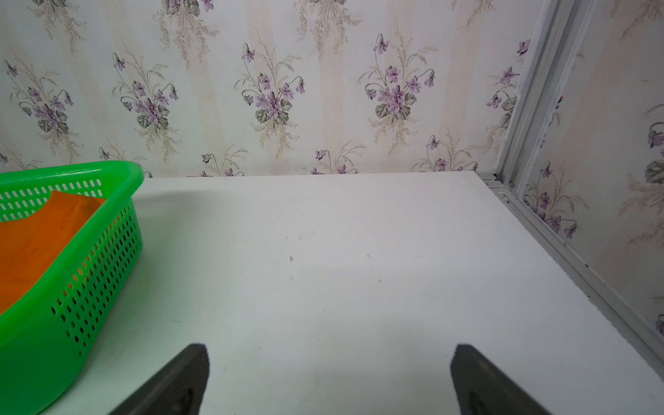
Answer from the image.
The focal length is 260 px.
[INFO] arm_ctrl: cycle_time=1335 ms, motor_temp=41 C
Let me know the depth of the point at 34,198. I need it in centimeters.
29.6
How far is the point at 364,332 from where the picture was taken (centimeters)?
22.5
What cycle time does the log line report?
The log line reports a cycle time of 1335 ms.
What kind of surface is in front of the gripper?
It is a plain white tabletop with a few small marks on it.
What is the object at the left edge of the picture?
A green plastic basket
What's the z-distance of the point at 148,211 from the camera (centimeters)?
39.6
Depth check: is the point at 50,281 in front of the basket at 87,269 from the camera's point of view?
Yes.
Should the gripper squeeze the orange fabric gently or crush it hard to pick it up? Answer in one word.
Gently
